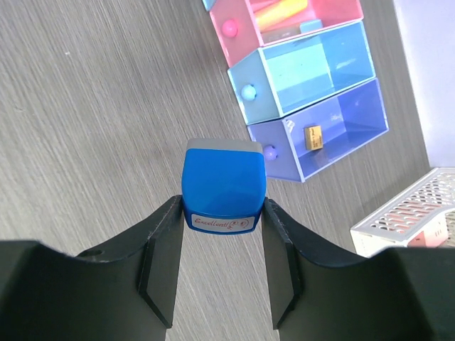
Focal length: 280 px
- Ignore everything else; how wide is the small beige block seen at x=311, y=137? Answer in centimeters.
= 2.6
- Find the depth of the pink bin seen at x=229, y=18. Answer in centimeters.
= 30.9
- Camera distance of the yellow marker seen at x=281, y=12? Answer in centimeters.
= 35.6
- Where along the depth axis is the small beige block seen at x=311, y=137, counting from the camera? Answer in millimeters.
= 387
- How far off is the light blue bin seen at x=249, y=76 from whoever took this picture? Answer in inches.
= 12.3
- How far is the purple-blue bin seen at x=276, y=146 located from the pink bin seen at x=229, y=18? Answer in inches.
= 6.0
